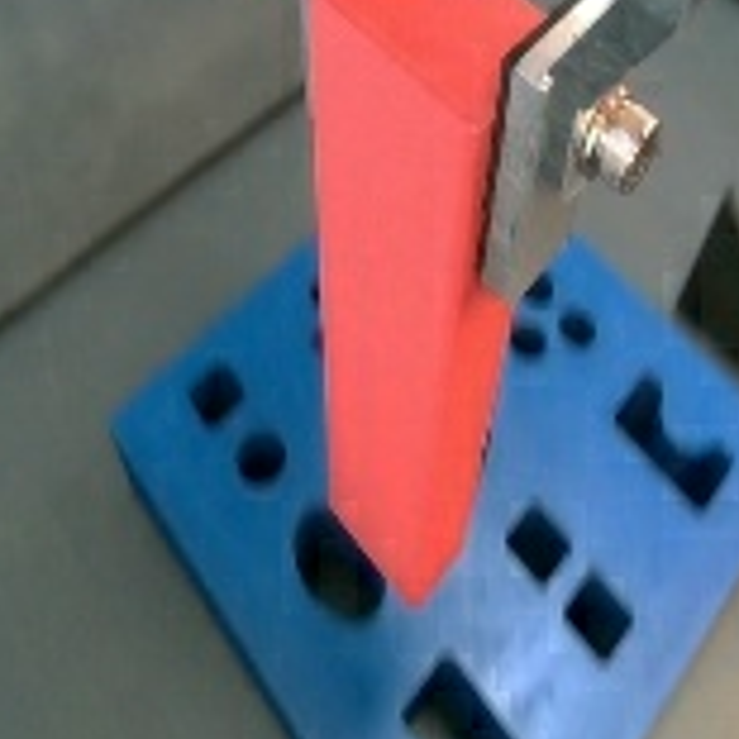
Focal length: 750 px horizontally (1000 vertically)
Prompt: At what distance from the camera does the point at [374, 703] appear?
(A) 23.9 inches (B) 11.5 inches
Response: B

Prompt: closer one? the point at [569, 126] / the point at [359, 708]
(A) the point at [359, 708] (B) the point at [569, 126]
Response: B

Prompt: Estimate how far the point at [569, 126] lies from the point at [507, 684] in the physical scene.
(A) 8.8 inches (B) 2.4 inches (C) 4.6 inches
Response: A

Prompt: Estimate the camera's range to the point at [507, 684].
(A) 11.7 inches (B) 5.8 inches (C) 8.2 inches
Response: A

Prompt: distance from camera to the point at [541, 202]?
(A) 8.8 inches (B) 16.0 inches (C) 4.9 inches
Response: C

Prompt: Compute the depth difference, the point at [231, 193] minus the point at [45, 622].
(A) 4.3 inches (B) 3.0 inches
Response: A

